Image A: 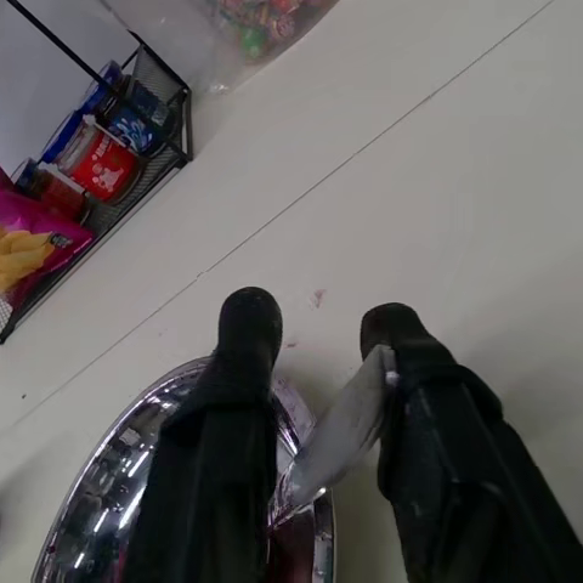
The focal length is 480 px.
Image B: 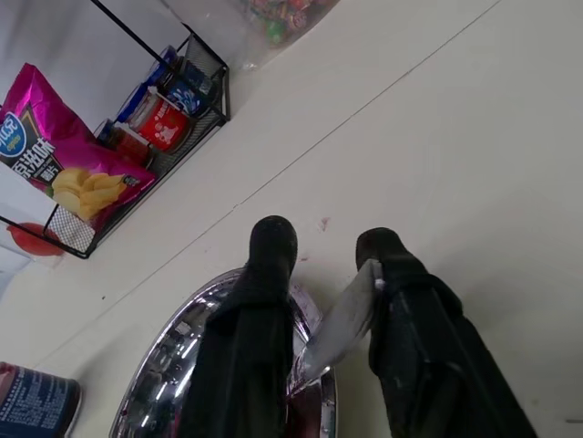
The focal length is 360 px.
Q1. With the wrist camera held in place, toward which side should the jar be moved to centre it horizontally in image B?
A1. right

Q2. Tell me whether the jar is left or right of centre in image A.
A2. left

